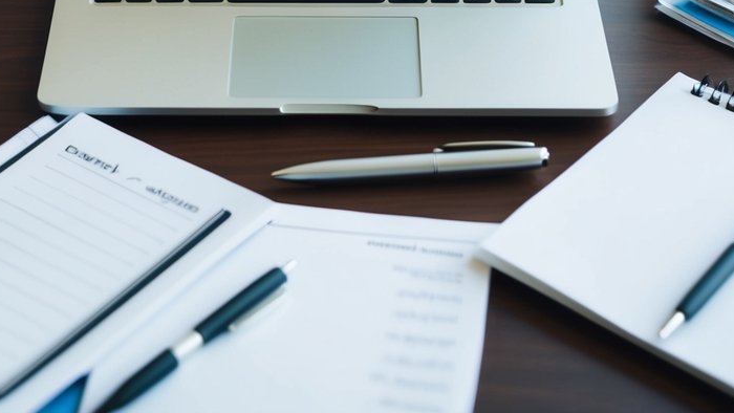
measured distance the ruled paper at (27, 257) to the silver pen on desk at (423, 161) = 21.4 cm
camera depth of the silver pen on desk at (423, 161) = 104.0 cm
the ruled paper at (27, 257) depth from viewpoint = 99.2 cm
